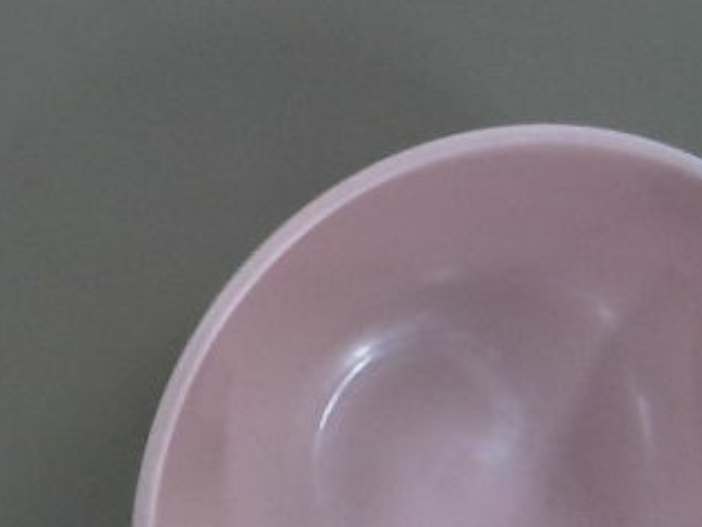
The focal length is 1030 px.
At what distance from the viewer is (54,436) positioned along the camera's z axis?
0.207 m

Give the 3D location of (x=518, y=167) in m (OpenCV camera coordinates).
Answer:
(0.029, -0.017, 0.188)

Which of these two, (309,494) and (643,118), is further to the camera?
(643,118)

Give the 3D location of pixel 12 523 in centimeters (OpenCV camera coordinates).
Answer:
(-6.8, 5.3, 20.6)

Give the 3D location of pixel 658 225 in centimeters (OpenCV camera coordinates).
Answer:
(5.7, -0.7, 20.2)

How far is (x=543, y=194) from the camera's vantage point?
19.6cm

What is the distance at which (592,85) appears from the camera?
0.236 meters

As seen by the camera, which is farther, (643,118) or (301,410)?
(643,118)

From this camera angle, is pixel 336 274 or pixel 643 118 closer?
pixel 336 274

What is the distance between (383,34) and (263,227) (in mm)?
49

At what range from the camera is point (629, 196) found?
0.197 meters

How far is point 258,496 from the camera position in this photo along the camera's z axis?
8.07 inches

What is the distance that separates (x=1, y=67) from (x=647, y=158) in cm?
12.5

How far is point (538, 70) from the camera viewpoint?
23.3 cm

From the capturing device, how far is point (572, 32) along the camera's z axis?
0.235m

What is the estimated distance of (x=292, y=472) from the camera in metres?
0.210

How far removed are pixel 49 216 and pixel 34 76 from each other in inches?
1.14

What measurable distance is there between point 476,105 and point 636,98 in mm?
37

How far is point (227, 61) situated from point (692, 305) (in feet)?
0.344

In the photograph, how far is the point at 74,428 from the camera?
0.208 m

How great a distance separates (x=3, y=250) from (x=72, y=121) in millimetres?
30
